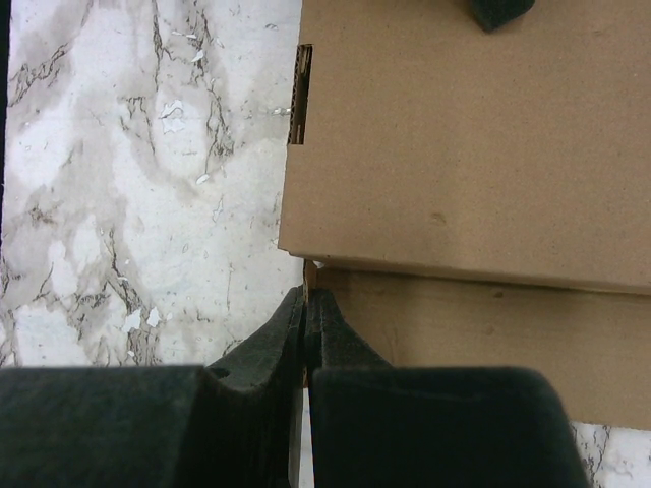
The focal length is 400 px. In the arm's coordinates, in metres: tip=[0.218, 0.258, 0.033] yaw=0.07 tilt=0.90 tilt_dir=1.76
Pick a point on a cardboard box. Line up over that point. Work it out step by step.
Cardboard box: pixel (458, 151)
Spot straight below the gripper: (318, 289)
Gap right in the image ≈ 0.048 m
Gap up in the image ≈ 0.043 m
Image right, in the arm's axes = (cos(yaw), sin(yaw)) = (cos(0.07), sin(0.07)) = (0.998, 0.070)
Image up, in the arm's axes = (-sin(yaw), cos(yaw)) = (-0.070, 0.998)
Move = gap right × image right + gap up × image up = 0.048 × (0.998, 0.070) + 0.043 × (-0.070, 0.998) = (0.045, 0.046) m
Goal = tip + move = (0.218, 0.258) + (0.045, 0.046) = (0.263, 0.304) m
Distance to move = √(0.045² + 0.046²) = 0.064 m
Already lined up (within 0.02 m)? 0.064 ≥ 0.02, so no
